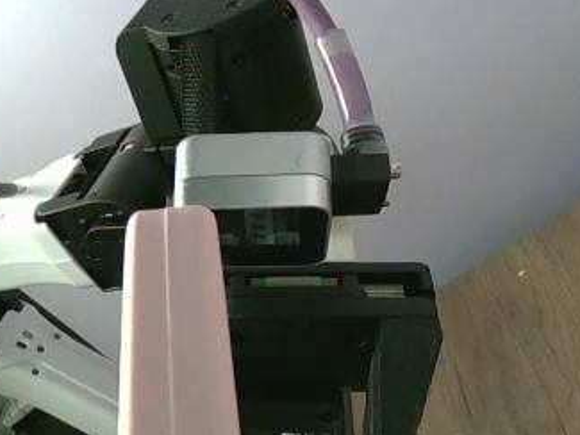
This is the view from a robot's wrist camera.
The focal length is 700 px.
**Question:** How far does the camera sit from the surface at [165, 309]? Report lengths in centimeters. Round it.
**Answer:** 8 cm

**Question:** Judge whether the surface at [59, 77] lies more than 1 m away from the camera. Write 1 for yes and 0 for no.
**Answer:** 0

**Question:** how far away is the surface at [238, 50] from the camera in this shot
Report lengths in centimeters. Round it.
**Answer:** 25 cm

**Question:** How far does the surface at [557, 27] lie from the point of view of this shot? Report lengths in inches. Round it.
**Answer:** 28 in

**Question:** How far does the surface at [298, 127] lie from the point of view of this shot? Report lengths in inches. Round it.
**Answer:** 11 in

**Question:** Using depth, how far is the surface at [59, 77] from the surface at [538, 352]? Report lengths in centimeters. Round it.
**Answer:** 52 cm

